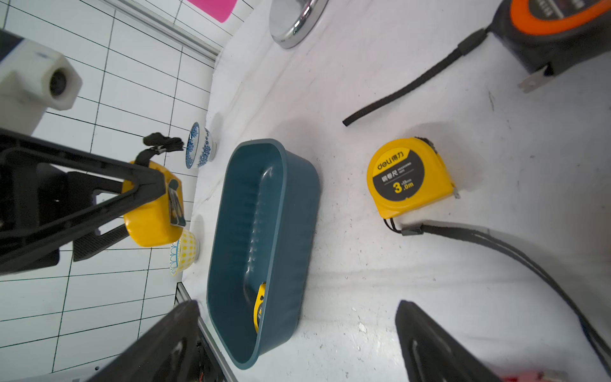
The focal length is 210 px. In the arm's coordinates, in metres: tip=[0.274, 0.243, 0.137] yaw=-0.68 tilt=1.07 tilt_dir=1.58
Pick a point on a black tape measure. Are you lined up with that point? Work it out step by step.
Black tape measure: at (546, 33)
Spot straight below the gripper: (413, 289)
Gap right in the picture ≈ 0.099 m
Gap up in the picture ≈ 0.126 m
Picture right, in the arm's axes = (cos(yaw), sin(yaw)) = (cos(-0.68), sin(-0.68)) = (0.778, -0.629)
Picture up, in the arm's axes = (-sin(yaw), cos(yaw)) = (0.629, 0.778)
Move = gap right × picture right + gap up × picture up = 0.099 × (0.778, -0.629) + 0.126 × (0.629, 0.778) = (0.156, 0.036) m
New position = tip + move = (0.274, 0.243) + (0.156, 0.036) = (0.430, 0.279) m
Length of the move = √(0.156² + 0.036²) = 0.160 m
Lined up (within 0.02 m)? 0.160 ≥ 0.02, so no
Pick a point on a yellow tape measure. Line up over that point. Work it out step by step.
Yellow tape measure: at (408, 177)
Spot straight below the gripper: (413, 289)
Gap right in the picture ≈ 0.020 m, after correcting for the viewing angle (in raw pixels, the point is left of the landing spot)
Gap up in the picture ≈ 0.078 m
Picture right, in the arm's axes = (cos(yaw), sin(yaw)) = (cos(-0.68), sin(-0.68)) = (0.778, -0.629)
Picture up, in the arm's axes = (-sin(yaw), cos(yaw)) = (0.629, 0.778)
Move = gap right × picture right + gap up × picture up = 0.020 × (0.778, -0.629) + 0.078 × (0.629, 0.778) = (0.065, 0.048) m
New position = tip + move = (0.274, 0.243) + (0.065, 0.048) = (0.339, 0.291) m
Length of the move = √(0.065² + 0.048²) = 0.081 m
Lined up before moving (within 0.02 m)? 0.081 ≥ 0.02, so no
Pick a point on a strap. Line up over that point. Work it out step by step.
Strap: at (476, 37)
Spot straight below the gripper: (413, 289)
Gap right in the picture ≈ 0.073 m
Gap up in the picture ≈ 0.169 m
Picture right, in the arm's axes = (cos(yaw), sin(yaw)) = (cos(-0.68), sin(-0.68)) = (0.778, -0.629)
Picture up, in the arm's axes = (-sin(yaw), cos(yaw)) = (0.629, 0.778)
Move = gap right × picture right + gap up × picture up = 0.073 × (0.778, -0.629) + 0.169 × (0.629, 0.778) = (0.163, 0.086) m
New position = tip + move = (0.274, 0.243) + (0.163, 0.086) = (0.437, 0.329) m
Length of the move = √(0.163² + 0.086²) = 0.184 m
Lined up before moving (within 0.02 m)? 0.184 ≥ 0.02, so no
